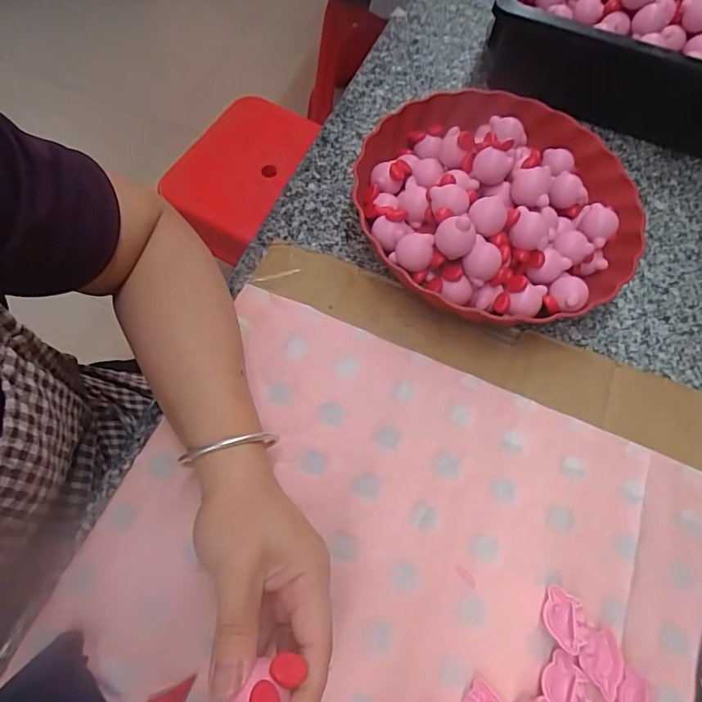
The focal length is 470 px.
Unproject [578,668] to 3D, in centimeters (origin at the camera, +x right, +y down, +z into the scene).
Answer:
(14.0, 19.5, 28.9)

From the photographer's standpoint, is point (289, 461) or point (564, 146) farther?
point (564, 146)

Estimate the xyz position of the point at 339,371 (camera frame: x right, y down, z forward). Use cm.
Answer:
(-0.9, 1.5, 36.2)

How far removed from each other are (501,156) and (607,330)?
0.175m

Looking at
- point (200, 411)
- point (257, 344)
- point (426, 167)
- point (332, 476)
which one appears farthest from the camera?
point (426, 167)

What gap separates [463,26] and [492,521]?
557 mm

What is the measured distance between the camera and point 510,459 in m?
0.349

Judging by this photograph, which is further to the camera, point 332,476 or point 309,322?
point 309,322

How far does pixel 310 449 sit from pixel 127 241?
0.184 metres

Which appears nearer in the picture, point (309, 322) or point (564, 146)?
point (309, 322)

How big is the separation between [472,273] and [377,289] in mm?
82

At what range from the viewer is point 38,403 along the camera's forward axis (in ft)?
0.850

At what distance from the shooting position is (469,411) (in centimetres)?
36.1

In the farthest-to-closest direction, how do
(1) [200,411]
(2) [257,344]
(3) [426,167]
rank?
(3) [426,167], (2) [257,344], (1) [200,411]

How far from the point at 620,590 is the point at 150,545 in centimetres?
31.2

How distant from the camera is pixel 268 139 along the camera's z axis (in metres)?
0.756

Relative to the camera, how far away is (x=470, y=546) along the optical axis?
12.76 inches

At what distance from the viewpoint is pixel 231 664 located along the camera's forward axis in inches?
8.16

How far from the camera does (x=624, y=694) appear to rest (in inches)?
11.22

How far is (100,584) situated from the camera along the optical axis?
290 millimetres

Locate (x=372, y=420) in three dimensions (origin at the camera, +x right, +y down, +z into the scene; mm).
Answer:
(16, 52, 350)

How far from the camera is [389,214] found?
1.191ft

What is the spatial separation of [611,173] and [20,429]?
0.487m
